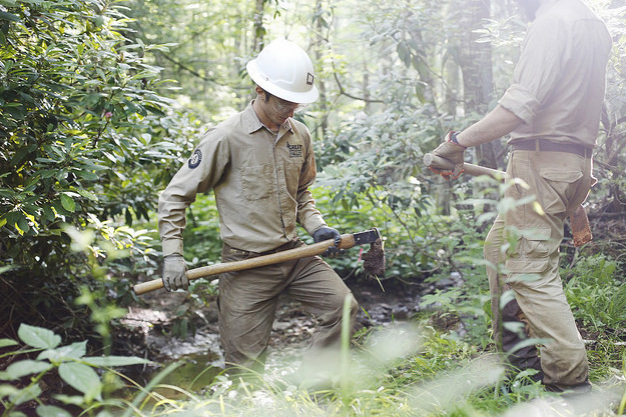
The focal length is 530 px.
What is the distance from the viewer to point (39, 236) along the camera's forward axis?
138 inches

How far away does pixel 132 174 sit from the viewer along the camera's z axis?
4740 millimetres

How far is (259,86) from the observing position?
3.15 meters

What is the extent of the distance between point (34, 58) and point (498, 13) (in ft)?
24.5

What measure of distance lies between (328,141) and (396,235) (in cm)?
147

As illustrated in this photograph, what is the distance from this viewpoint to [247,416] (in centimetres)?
207

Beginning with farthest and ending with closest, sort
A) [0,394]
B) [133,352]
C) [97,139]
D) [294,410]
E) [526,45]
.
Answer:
[133,352], [97,139], [526,45], [294,410], [0,394]

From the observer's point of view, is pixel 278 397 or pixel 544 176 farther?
pixel 544 176

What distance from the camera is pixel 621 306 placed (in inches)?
144

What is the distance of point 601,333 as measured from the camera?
350cm

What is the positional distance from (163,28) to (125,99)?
5.82 m

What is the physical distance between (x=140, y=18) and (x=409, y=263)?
16.4ft

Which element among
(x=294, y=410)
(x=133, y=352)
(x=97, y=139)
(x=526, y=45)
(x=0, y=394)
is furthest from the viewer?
(x=133, y=352)

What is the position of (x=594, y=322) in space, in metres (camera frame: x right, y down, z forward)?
(1.88, 0.76, 3.54)

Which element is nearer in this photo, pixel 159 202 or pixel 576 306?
pixel 159 202

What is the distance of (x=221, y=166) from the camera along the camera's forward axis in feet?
10.1

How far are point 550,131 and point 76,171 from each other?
103 inches

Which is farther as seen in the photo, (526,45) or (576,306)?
(576,306)

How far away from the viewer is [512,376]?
9.77 feet

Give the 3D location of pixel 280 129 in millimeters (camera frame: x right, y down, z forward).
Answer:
(-197, -485, 3230)

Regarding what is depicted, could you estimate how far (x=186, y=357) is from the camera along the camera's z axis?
4979 millimetres

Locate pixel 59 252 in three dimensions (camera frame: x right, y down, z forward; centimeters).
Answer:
(-184, 32, 382)

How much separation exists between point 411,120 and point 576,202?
7.44 ft
